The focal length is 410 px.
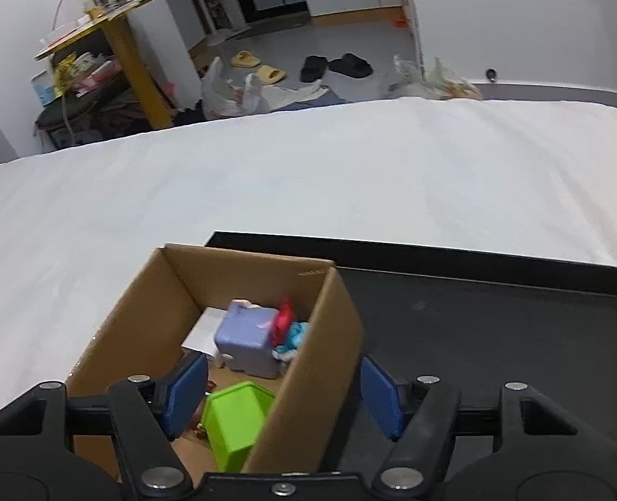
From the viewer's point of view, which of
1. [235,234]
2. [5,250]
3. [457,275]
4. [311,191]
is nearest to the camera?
[457,275]

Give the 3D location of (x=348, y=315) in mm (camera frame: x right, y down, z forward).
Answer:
(27, 45, 275)

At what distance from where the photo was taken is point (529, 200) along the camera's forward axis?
415 millimetres

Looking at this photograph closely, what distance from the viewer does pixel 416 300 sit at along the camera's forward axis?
1.132ft

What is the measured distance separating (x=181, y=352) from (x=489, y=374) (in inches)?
10.37

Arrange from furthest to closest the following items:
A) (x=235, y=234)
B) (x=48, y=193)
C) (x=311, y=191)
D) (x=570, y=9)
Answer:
(x=570, y=9)
(x=48, y=193)
(x=311, y=191)
(x=235, y=234)

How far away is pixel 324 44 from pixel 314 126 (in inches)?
71.92

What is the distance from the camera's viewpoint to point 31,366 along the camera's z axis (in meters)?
0.413

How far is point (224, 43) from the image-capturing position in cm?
262.5

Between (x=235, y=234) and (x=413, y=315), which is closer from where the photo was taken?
(x=413, y=315)

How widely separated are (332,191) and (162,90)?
155.0 cm

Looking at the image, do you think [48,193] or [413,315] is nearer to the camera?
[413,315]

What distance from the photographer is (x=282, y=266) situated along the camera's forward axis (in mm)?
283

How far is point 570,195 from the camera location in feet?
1.322

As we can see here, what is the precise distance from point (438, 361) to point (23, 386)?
0.471 m

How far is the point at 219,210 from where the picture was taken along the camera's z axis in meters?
0.535

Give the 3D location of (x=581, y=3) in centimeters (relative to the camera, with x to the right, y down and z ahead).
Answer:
(115.9, -104.9, 117.5)

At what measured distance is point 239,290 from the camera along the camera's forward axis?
0.324m

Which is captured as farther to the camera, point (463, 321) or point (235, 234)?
point (235, 234)

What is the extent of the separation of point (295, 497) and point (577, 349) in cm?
31.5

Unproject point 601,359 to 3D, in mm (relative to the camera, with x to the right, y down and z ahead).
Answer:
(241, 84, 258)

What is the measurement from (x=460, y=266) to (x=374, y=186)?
186 mm

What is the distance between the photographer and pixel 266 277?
0.981ft
